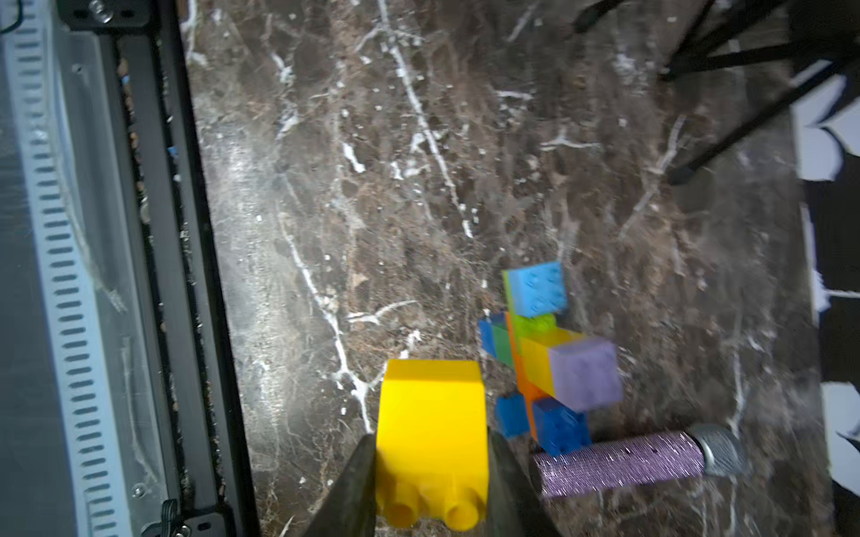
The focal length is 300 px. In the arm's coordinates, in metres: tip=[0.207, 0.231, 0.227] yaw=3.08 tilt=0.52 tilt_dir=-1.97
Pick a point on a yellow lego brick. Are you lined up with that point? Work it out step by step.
Yellow lego brick: at (432, 408)
Where the gripper would land: (427, 448)
Error right in the picture ≈ 0.000 m
Error up in the picture ≈ 0.014 m
Picture right, in the arm's axes = (cos(yaw), sin(yaw)) = (cos(3.08), sin(3.08)) = (-0.998, 0.062)
Picture up, in the arm's axes = (-sin(yaw), cos(yaw)) = (-0.062, -0.998)
Move = error right · picture right + error up · picture up = 0.000 · (-0.998, 0.062) + 0.014 · (-0.062, -0.998) = (-0.001, -0.014) m
Target = tip + move = (0.207, 0.231) + (-0.001, -0.014) = (0.206, 0.217) m
Distance to move = √((-0.001)² + (-0.014)²) = 0.014 m
Lined up (within 0.02 m)? 0.014 < 0.02, so yes
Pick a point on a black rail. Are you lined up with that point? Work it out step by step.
Black rail: at (205, 279)
Where the gripper would land: (427, 448)
Error right in the picture ≈ -0.170 m
Error up in the picture ≈ 0.052 m
Picture right, in the arm's axes = (cos(yaw), sin(yaw)) = (cos(3.08), sin(3.08)) = (-0.998, 0.062)
Picture up, in the arm's axes = (-sin(yaw), cos(yaw)) = (-0.062, -0.998)
Move = error right · picture right + error up · picture up = -0.170 · (-0.998, 0.062) + 0.052 · (-0.062, -0.998) = (0.166, -0.062) m
Target = tip + move = (0.207, 0.231) + (0.166, -0.062) = (0.373, 0.169) m
Distance to move = √(0.166² + (-0.062)²) = 0.177 m
Lined up (within 0.02 m)? 0.177 ≥ 0.02, so no
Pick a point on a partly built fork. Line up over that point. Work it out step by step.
Partly built fork: at (549, 367)
Where the gripper would land: (427, 448)
Error right in the picture ≈ 0.095 m
Error up in the picture ≈ 0.000 m
Picture right, in the arm's axes = (cos(yaw), sin(yaw)) = (cos(3.08), sin(3.08)) = (-0.998, 0.062)
Picture up, in the arm's axes = (-sin(yaw), cos(yaw)) = (-0.062, -0.998)
Move = error right · picture right + error up · picture up = 0.095 · (-0.998, 0.062) + 0.000 · (-0.062, -0.998) = (-0.095, 0.006) m
Target = tip + move = (0.207, 0.231) + (-0.095, 0.006) = (0.112, 0.237) m
Distance to move = √((-0.095)² + 0.006²) = 0.095 m
Already lined up (within 0.02 m)? 0.095 ≥ 0.02, so no
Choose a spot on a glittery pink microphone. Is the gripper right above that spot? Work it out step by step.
Glittery pink microphone: at (618, 462)
Where the gripper would land: (427, 448)
Error right in the picture ≈ 0.240 m
Error up in the picture ≈ -0.123 m
Picture right, in the arm's axes = (cos(yaw), sin(yaw)) = (cos(3.08), sin(3.08)) = (-0.998, 0.062)
Picture up, in the arm's axes = (-sin(yaw), cos(yaw)) = (-0.062, -0.998)
Move = error right · picture right + error up · picture up = 0.240 · (-0.998, 0.062) + (-0.123) · (-0.062, -0.998) = (-0.232, 0.138) m
Target = tip + move = (0.207, 0.231) + (-0.232, 0.138) = (-0.025, 0.369) m
Distance to move = √((-0.232)² + 0.138²) = 0.270 m
Lined up (within 0.02 m)? 0.270 ≥ 0.02, so no
